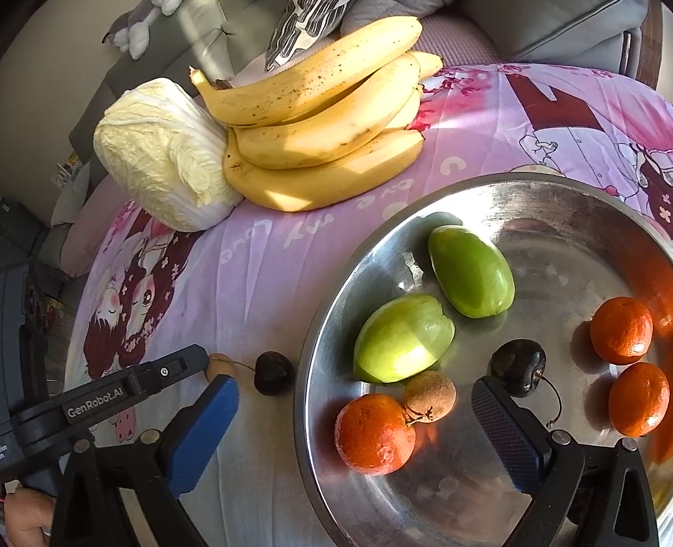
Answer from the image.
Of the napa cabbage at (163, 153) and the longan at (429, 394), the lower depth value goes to the longan.
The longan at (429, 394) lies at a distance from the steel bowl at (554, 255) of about 11.1cm.
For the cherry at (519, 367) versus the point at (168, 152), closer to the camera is the cherry at (519, 367).
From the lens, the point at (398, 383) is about 13.7cm away.
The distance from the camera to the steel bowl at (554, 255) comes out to 13.1cm.
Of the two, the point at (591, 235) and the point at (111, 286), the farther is the point at (111, 286).
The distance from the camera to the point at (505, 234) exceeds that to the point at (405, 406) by 2.5cm.
